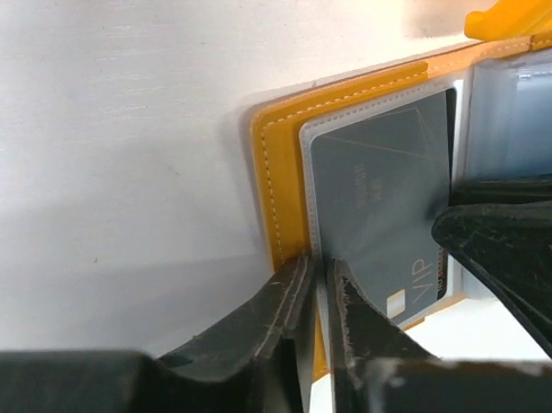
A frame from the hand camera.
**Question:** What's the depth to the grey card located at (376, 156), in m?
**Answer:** about 0.144 m

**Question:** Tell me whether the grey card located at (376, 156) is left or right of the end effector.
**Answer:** right

